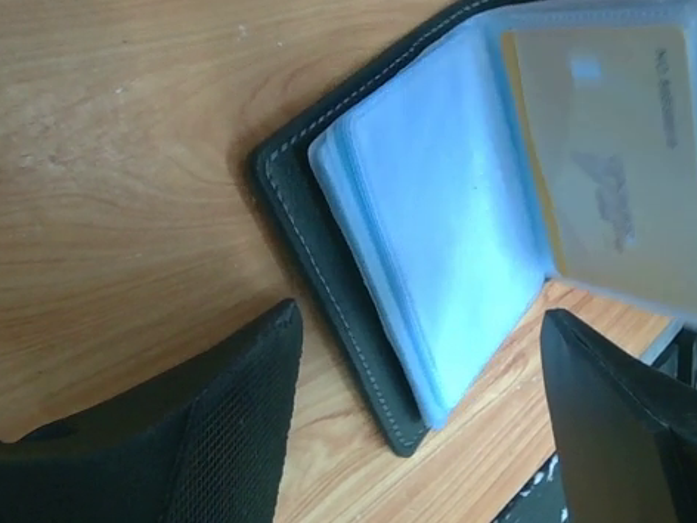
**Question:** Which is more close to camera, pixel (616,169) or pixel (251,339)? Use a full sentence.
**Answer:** Looking at pixel (616,169) and pixel (251,339), the camera sits closer to pixel (251,339).

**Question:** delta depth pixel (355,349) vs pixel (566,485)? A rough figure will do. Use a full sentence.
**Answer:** The camera's distance to pixel (355,349) is greater than its distance to pixel (566,485) by 46 millimeters.

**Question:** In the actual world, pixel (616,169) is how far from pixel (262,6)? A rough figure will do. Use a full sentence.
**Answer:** The 3D distance between pixel (616,169) and pixel (262,6) comes to 96 millimeters.

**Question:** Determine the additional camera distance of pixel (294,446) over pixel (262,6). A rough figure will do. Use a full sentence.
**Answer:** With pixel (262,6) set to zero depth, pixel (294,446) sits at 30 millimeters.

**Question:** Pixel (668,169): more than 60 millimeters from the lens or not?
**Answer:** yes

